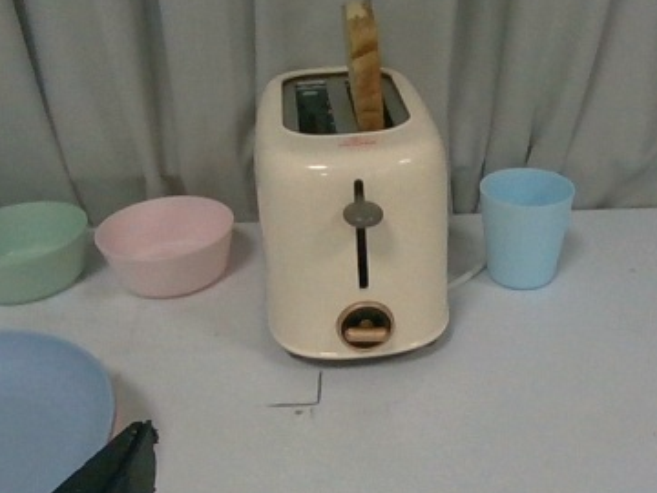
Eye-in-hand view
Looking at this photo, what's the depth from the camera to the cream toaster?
46.0 cm
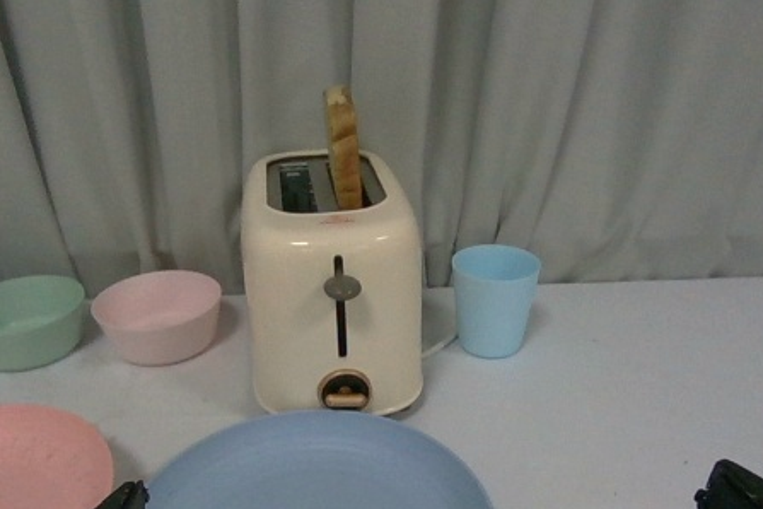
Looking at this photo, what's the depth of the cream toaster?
46.3 cm
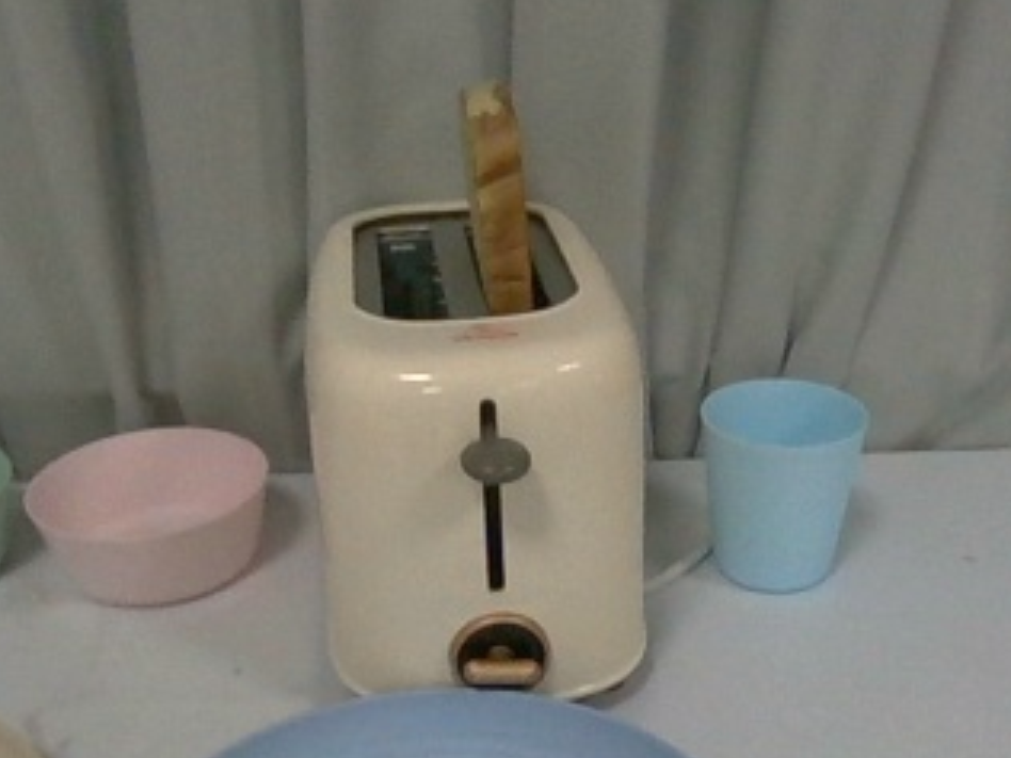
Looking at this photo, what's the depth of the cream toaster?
46.1 cm
